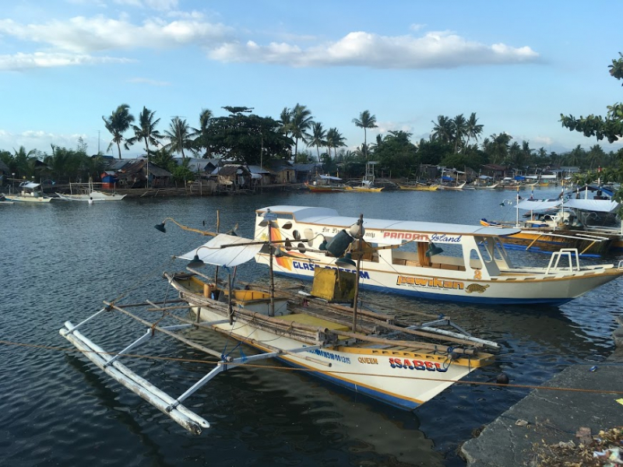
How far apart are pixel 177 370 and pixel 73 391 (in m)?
2.64

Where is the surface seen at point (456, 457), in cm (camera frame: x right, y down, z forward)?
(285, 440, 916)

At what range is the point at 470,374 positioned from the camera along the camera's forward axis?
1309 cm

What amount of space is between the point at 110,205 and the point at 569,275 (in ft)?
184

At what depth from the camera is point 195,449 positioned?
963 centimetres

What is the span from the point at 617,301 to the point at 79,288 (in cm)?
2369

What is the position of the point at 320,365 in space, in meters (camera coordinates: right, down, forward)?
(0.23, 3.32, 11.70)

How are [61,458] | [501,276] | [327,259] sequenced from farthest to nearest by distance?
[327,259]
[501,276]
[61,458]

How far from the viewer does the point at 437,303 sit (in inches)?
757

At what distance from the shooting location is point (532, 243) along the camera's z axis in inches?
1146

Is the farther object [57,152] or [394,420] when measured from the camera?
[57,152]

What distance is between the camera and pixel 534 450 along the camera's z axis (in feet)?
26.0

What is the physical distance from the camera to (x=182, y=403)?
11.5 metres

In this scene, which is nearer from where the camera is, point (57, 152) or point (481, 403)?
point (481, 403)

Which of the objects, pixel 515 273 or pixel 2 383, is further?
pixel 515 273

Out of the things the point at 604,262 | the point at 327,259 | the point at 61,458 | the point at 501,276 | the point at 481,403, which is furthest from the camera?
the point at 604,262

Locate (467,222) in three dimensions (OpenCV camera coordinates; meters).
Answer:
(15.46, -1.04, 46.12)

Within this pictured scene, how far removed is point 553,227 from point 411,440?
27.0 meters

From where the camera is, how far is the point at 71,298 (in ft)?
65.7

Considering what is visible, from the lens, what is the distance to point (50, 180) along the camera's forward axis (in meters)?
76.7

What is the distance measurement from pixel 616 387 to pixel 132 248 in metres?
28.0

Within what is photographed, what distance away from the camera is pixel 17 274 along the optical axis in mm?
24203

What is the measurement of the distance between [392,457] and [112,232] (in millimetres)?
34295
